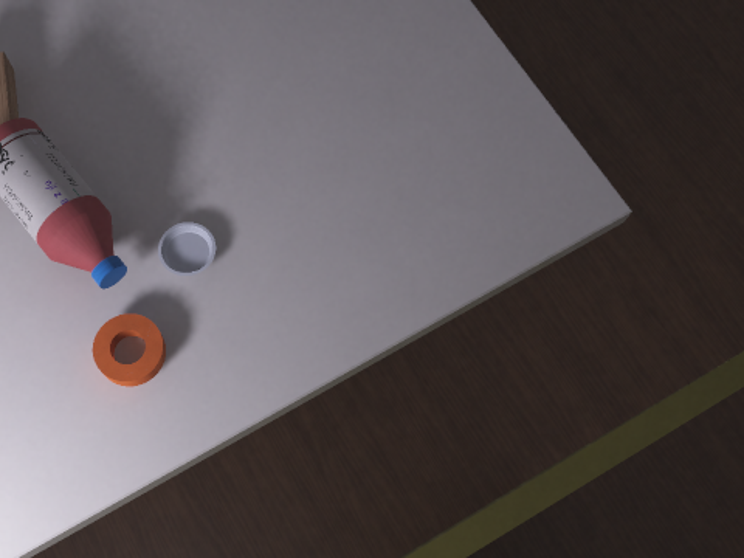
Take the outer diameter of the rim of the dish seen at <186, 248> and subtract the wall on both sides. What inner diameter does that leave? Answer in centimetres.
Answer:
4.8 cm
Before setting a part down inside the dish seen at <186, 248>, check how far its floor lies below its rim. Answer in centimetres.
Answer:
0.8 cm
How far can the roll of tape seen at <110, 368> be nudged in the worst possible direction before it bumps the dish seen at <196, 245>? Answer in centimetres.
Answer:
5.0 cm
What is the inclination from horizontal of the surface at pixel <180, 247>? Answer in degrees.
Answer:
1°
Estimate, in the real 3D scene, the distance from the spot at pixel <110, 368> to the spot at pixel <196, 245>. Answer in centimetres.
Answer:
14.2 cm
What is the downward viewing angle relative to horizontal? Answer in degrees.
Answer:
70°
